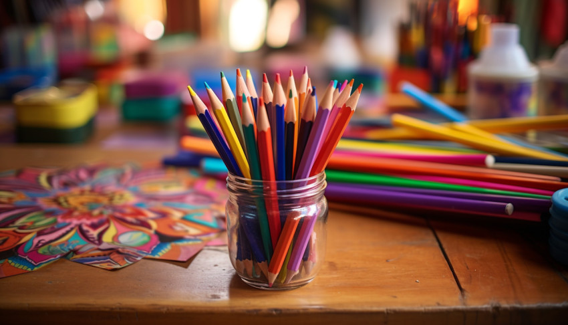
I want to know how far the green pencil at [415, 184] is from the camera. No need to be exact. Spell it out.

five hundred fifty-nine millimetres

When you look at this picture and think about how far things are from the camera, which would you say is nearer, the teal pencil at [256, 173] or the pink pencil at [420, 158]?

the teal pencil

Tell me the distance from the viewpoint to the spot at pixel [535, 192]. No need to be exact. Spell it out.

five hundred twenty-two millimetres

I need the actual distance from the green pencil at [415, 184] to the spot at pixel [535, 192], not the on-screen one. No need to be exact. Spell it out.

eighty-one millimetres

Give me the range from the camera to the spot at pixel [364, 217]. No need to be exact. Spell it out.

five hundred seventy millimetres

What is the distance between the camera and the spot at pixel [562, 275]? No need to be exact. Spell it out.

four hundred eighty millimetres

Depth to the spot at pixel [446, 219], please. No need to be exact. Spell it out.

five hundred sixty millimetres

